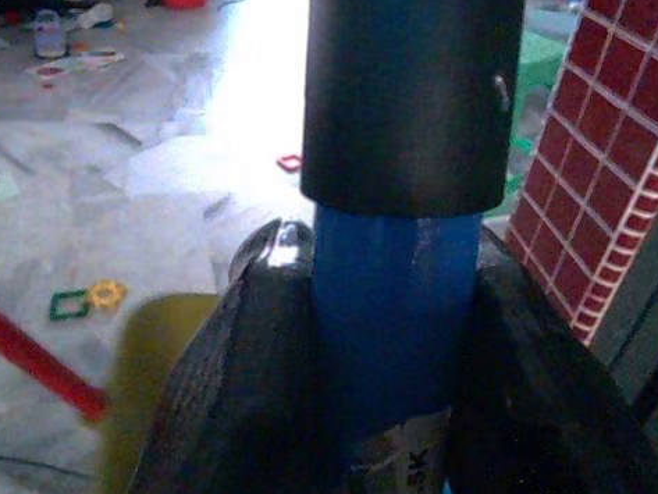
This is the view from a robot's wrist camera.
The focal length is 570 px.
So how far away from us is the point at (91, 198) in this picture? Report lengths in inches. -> The point at (91, 198) lies at roughly 53.1 inches from the camera.
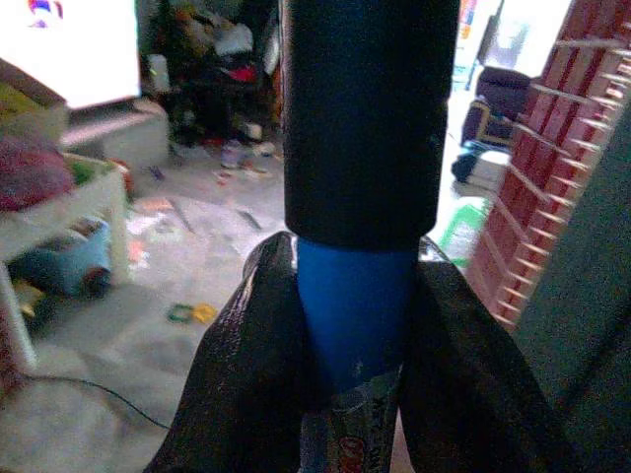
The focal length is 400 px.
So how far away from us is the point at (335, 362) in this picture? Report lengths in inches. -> The point at (335, 362) lies at roughly 2.6 inches from the camera.
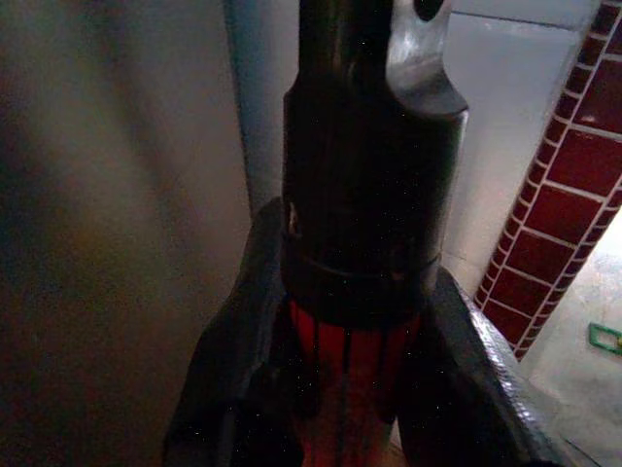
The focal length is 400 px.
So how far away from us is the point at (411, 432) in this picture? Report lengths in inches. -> The point at (411, 432) lies at roughly 2.8 inches from the camera.
